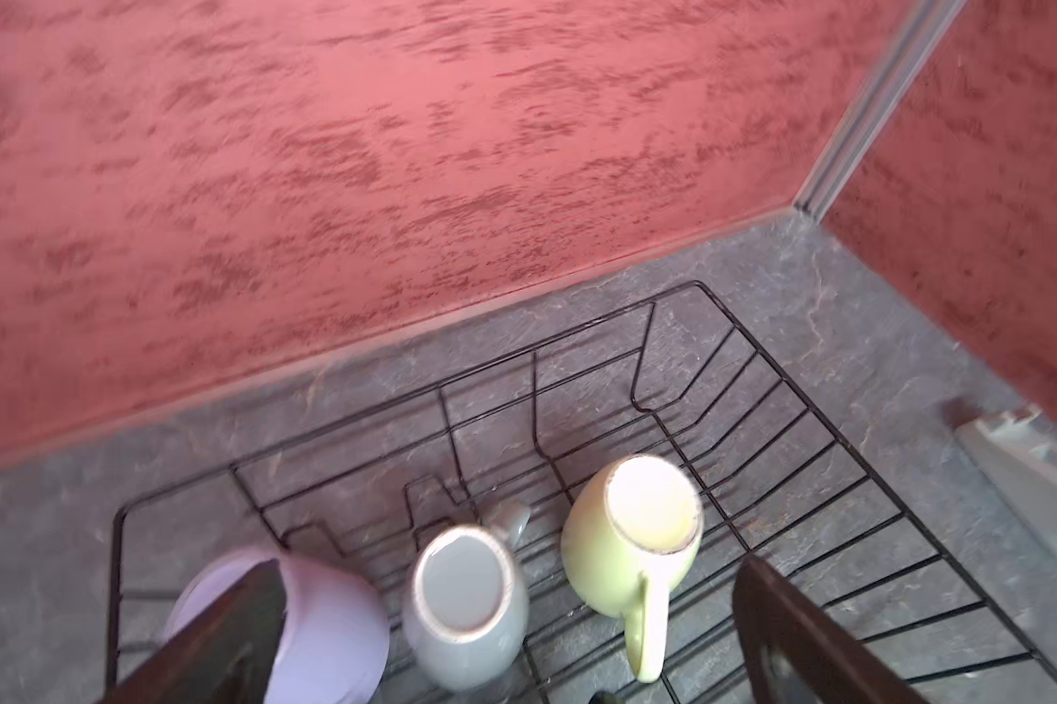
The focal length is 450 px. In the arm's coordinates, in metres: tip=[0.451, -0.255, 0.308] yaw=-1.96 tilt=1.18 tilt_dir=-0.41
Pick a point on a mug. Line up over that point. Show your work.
Mug: pixel (469, 598)
Going straight down, the gripper lands at: (489, 683)
Gap right in the picture ≈ -0.012 m
Gap up in the picture ≈ 0.030 m
Picture right, in the arm's axes = (cos(yaw), sin(yaw)) = (cos(-1.96), sin(-1.96)) = (-0.379, -0.925)
Picture up, in the arm's axes = (-sin(yaw), cos(yaw)) = (0.925, -0.379)
Move = gap right * picture right + gap up * picture up = -0.012 * (-0.379, -0.925) + 0.030 * (0.925, -0.379) = (0.032, 0.000) m
New position = tip + move = (0.451, -0.255) + (0.032, 0.000) = (0.483, -0.255) m
Distance to move = sqrt(0.032^2 + 0.000^2) = 0.032 m
Lined up before the move (within 0.02 m)? 0.032 >= 0.02, so no
